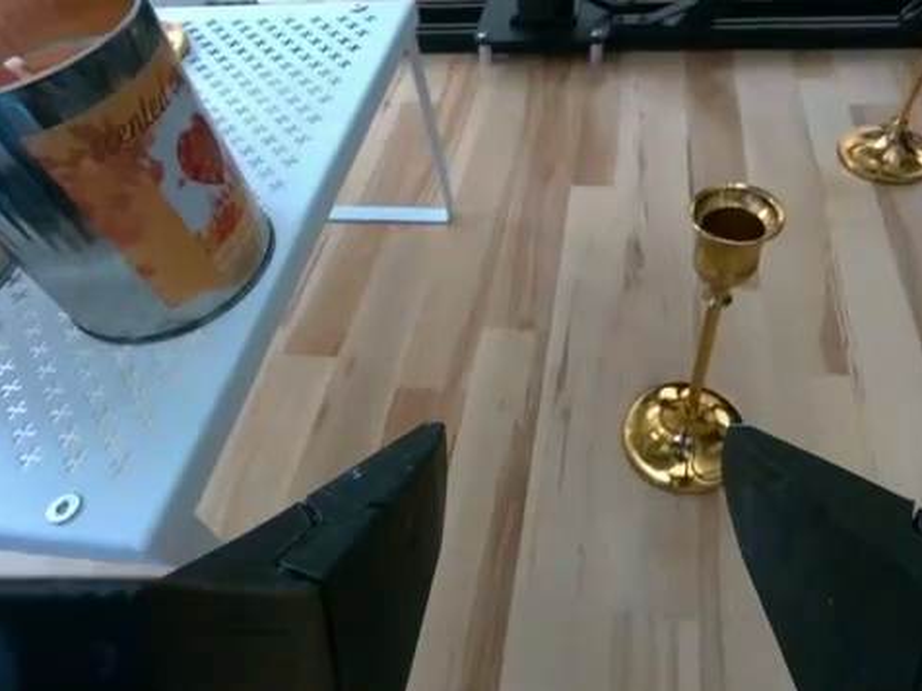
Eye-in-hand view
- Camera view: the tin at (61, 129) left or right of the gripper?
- Left.
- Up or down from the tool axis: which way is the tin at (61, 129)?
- Up.
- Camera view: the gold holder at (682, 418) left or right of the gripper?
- Right.
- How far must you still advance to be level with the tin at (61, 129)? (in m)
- Roughly 0.077 m.
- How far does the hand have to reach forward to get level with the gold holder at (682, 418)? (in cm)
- Roughly 20.7 cm.
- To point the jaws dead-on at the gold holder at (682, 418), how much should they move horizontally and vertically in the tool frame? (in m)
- Right by 0.071 m, down by 0.090 m.
